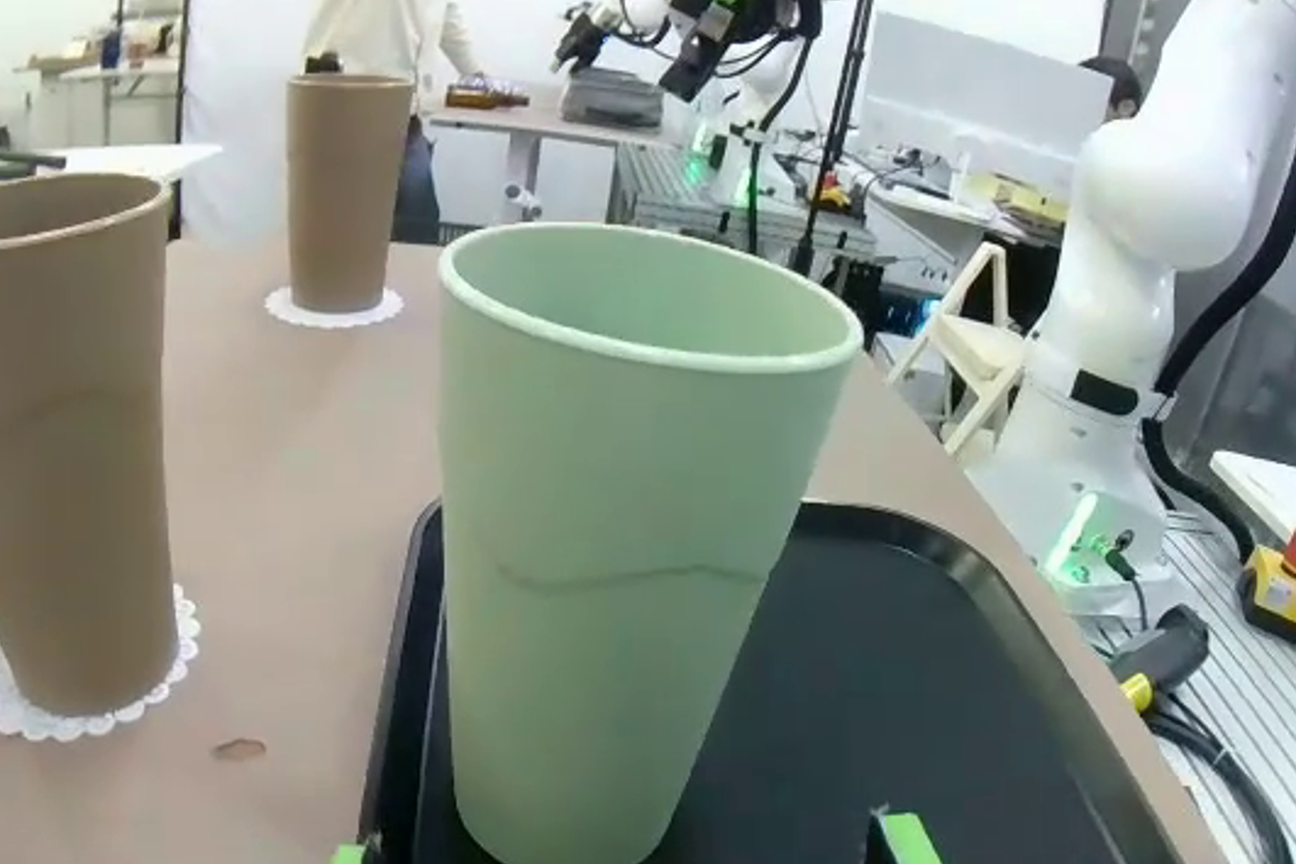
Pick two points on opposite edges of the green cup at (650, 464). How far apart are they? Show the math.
Real size ~ 16.1 cm
Edge pixels: (650, 230), (650, 853)
Size in pixels = 853 - 230 = 623 px
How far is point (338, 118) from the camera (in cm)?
46.7
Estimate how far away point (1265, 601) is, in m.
0.695
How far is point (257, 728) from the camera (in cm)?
26.2
